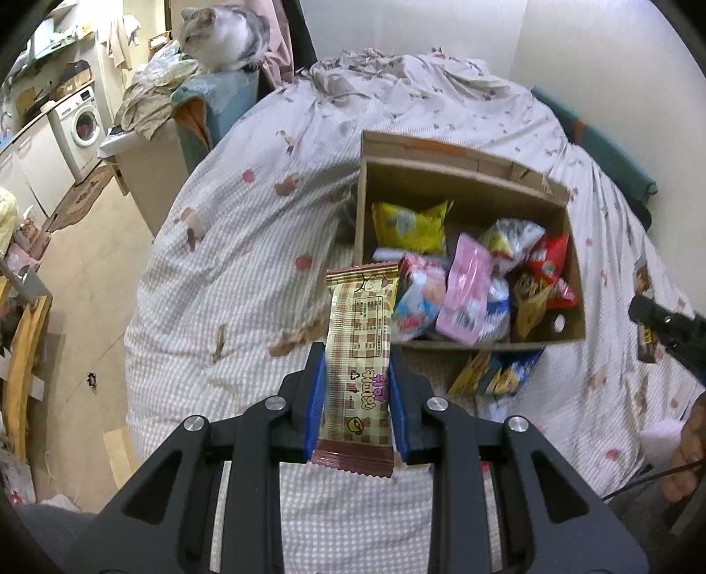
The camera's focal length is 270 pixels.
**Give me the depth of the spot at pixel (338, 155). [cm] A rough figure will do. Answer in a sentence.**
Relative to the camera, the spot at pixel (338, 155) sits at a depth of 45 cm.

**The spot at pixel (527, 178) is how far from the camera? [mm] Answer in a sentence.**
Along the camera's viewing axis, the spot at pixel (527, 178) is 370 mm out.

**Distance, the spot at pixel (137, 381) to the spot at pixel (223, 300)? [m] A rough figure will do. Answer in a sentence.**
The spot at pixel (137, 381) and the spot at pixel (223, 300) sit about 0.15 m from each other.

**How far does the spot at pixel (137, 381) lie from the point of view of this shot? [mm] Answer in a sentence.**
Looking through the camera, the spot at pixel (137, 381) is about 227 mm away.

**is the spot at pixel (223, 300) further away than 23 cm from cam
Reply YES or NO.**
YES

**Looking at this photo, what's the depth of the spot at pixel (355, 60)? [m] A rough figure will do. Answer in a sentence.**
From where the picture was taken, the spot at pixel (355, 60) is about 0.92 m away.

